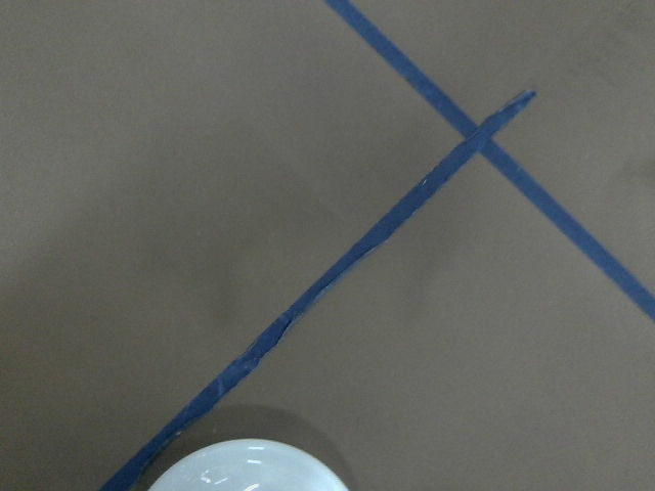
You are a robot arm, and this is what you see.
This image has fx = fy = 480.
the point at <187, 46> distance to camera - 24 centimeters
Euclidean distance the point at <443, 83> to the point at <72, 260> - 20 centimeters
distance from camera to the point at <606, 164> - 24 centimeters
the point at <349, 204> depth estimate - 23 centimeters
